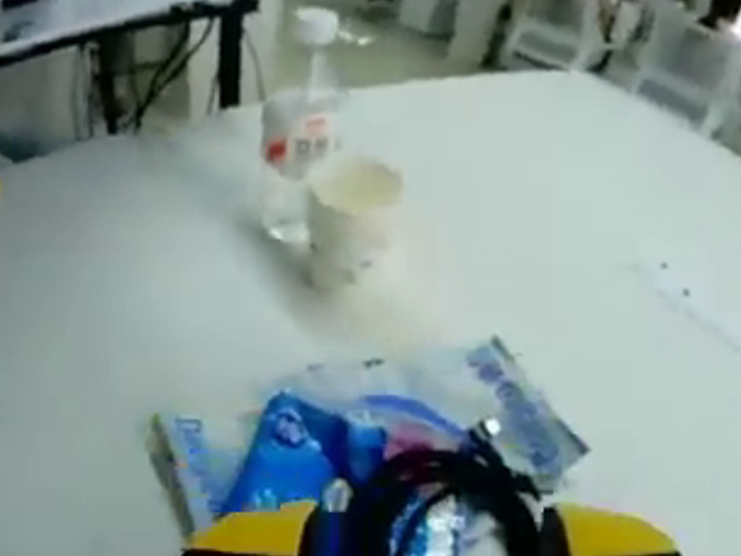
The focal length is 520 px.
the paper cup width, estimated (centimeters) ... 6
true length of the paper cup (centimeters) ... 9
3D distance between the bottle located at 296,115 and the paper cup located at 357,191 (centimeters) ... 7
